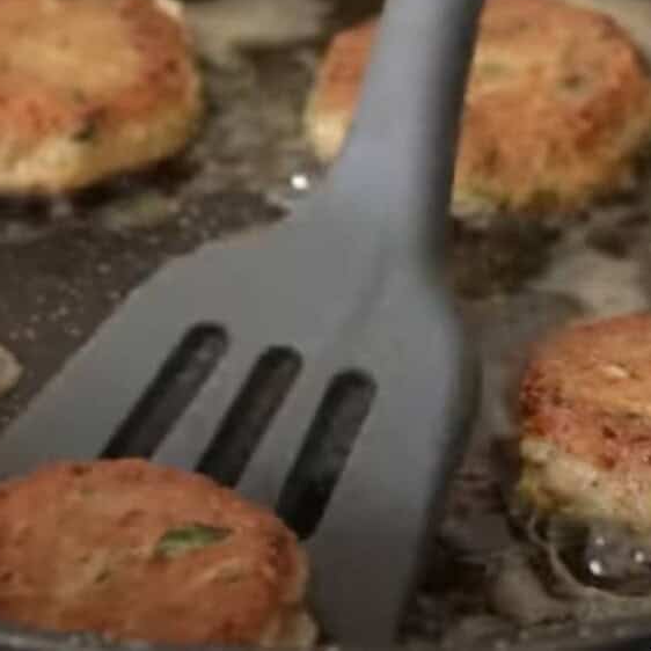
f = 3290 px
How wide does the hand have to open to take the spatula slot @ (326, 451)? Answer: about 0.9 cm
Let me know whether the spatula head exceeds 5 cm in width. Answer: yes
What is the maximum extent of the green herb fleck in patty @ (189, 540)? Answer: about 1.3 cm
